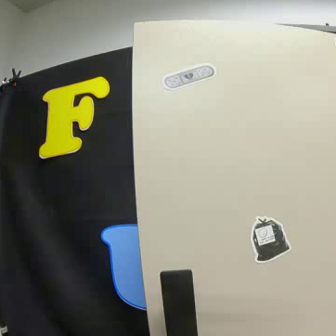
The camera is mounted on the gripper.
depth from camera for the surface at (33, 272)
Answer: 33.1 in.
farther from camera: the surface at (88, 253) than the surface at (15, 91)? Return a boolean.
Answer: False
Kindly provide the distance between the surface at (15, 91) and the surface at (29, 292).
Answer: 31.9 in.
